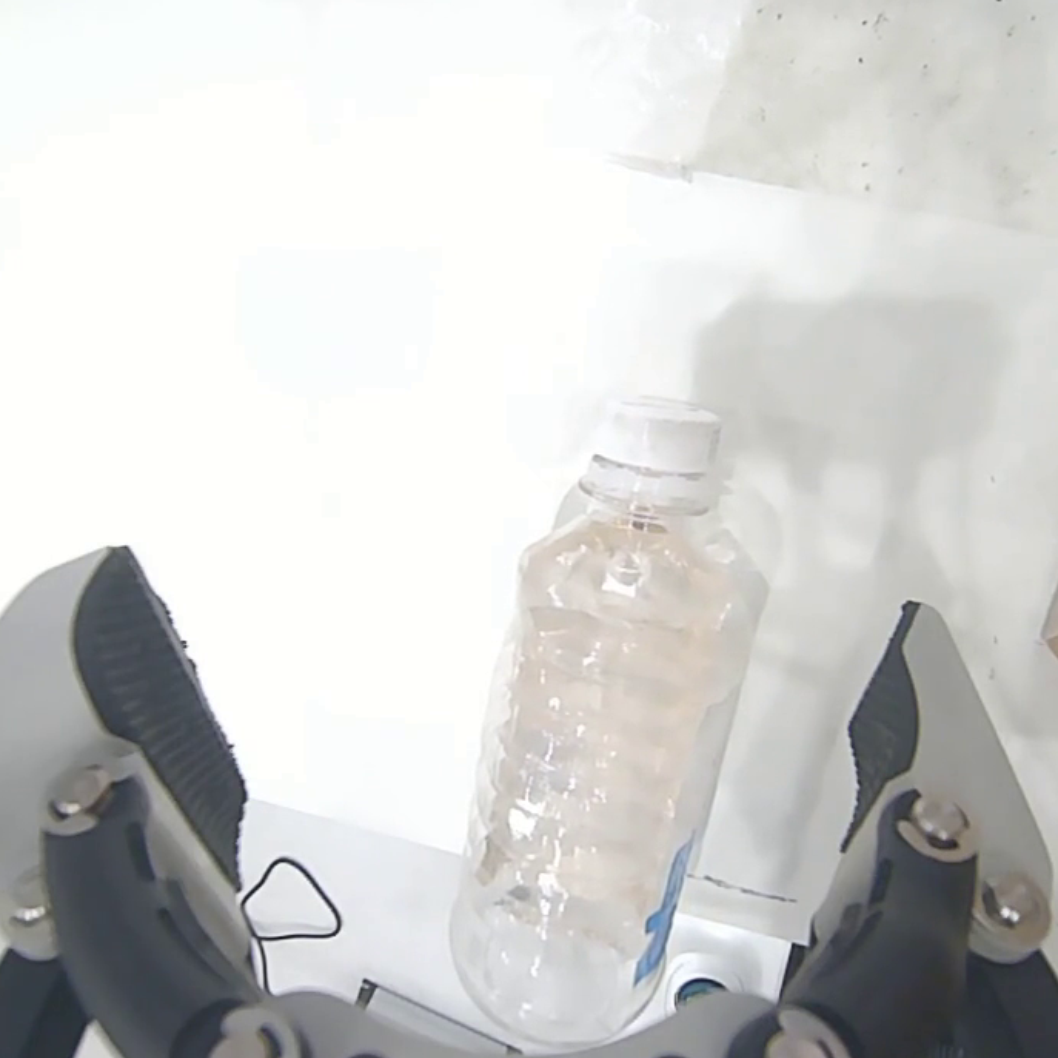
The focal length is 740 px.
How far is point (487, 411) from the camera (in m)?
0.21
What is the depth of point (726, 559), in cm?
18.4
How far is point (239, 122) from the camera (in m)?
0.20
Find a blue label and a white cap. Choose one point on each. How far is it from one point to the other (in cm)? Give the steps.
Blue label: at (666, 914), depth: about 19.9 cm
White cap: at (652, 433), depth: about 16.1 cm
Difference across the image: about 12.4 cm
Depth difference = 19.9 - 16.1 = 3.8 cm
Straight-line distance = sqrt(difference across the image^2 + depth difference^2) = sqrt(12.4^2 + 3.8^2) = 13.0 cm
